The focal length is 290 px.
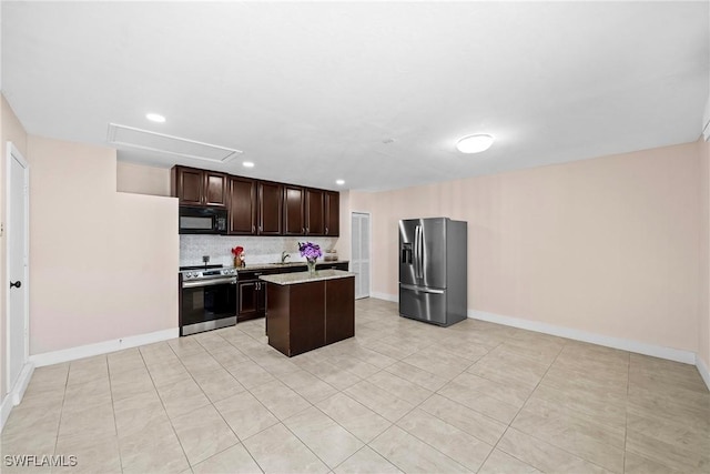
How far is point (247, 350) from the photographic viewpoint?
11.9 ft

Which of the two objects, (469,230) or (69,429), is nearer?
(69,429)

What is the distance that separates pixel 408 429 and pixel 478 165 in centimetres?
359

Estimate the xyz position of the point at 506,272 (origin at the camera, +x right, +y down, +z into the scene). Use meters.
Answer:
(2.43, 0.57, 4.72)

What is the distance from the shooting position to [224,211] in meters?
4.75

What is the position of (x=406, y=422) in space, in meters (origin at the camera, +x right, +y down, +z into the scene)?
(0.39, 1.40, 2.22)

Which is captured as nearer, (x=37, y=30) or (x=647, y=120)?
(x=37, y=30)

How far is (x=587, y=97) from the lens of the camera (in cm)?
225

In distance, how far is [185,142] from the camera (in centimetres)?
330

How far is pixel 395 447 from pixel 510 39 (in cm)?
258

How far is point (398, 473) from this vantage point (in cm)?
174

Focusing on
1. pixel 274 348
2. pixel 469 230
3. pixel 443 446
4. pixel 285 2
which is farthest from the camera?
pixel 469 230

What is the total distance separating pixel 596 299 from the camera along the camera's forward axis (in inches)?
153

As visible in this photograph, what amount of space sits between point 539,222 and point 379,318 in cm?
293

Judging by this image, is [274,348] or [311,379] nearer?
[311,379]

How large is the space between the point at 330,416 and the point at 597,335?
374 cm

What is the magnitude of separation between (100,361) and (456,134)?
15.2ft

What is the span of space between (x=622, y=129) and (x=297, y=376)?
406 cm

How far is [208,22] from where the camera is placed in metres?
1.49

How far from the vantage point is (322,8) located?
1.40 m

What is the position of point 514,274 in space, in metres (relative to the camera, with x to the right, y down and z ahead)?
(2.51, 0.60, 4.64)

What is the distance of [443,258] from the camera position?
15.3 ft

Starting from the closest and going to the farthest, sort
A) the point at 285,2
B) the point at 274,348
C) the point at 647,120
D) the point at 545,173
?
1. the point at 285,2
2. the point at 647,120
3. the point at 274,348
4. the point at 545,173
